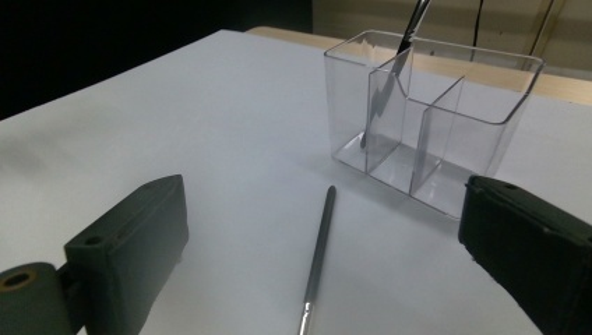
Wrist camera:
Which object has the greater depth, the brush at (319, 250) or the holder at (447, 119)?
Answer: The brush
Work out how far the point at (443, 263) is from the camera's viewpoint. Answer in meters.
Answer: Roughly 0.198 m
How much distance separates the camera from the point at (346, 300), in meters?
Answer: Roughly 0.187 m
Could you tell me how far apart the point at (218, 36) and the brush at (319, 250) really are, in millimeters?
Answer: Roughly 532 mm
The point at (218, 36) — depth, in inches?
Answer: Roughly 23.7 in
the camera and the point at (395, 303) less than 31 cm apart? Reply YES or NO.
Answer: YES
